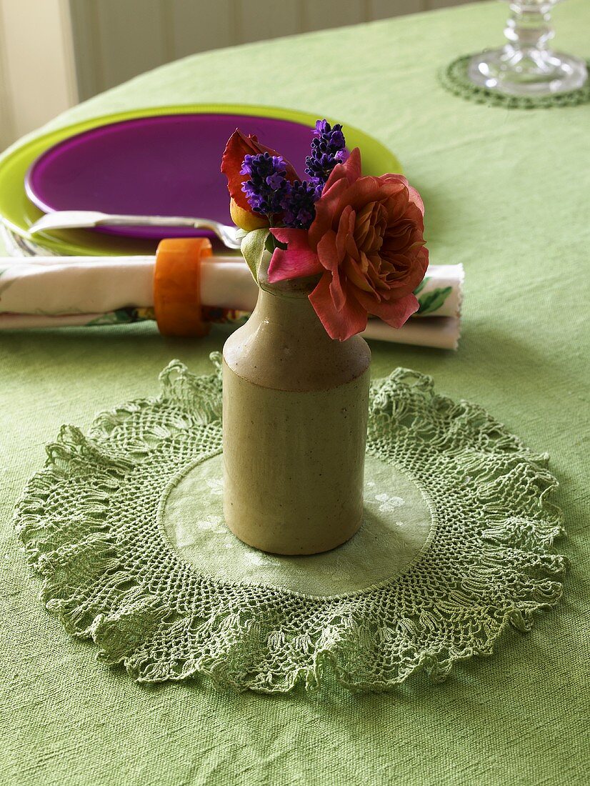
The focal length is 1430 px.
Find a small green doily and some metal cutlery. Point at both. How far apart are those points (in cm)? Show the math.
Small green doily: at (275, 607), depth ≈ 67.5 cm
Metal cutlery: at (130, 221), depth ≈ 95.1 cm
Difference across the image ≈ 23.8 cm
Depth difference = 95.1 - 67.5 = 27.6 cm
Distance = √(difference across the image² + depth difference²) = √(23.8² + 27.6²) = 36.4 cm
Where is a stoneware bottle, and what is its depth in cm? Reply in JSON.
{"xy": [293, 426], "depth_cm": 66.8}
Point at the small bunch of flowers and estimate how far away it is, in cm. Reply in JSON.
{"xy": [330, 229], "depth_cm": 60.7}
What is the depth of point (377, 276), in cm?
60.9
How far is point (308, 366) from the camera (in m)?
0.660
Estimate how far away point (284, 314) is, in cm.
65.6
